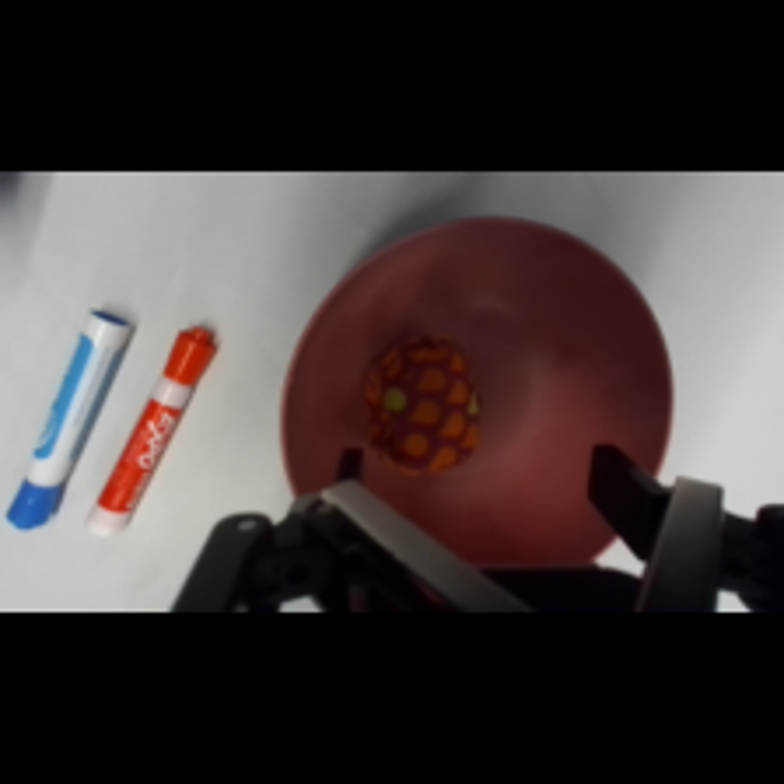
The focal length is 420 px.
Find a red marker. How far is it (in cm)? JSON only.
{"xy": [194, 348], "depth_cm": 21.1}
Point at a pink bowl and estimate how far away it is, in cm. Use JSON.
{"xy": [568, 358], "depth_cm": 23.3}
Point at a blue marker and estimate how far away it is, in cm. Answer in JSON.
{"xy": [92, 372], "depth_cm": 20.9}
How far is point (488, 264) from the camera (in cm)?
21.1
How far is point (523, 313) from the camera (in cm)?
23.2
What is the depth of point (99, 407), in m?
0.22
